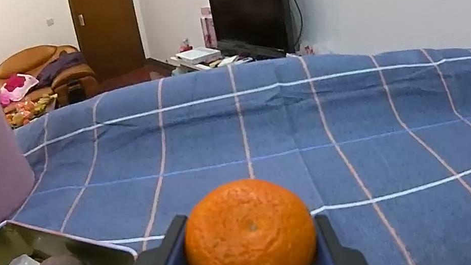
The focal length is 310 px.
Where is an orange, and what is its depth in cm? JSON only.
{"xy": [251, 233], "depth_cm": 9.4}
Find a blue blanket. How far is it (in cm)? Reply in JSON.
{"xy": [381, 142], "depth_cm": 29.9}
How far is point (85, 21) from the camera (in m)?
3.484
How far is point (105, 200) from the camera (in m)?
0.276
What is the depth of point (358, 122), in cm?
33.0
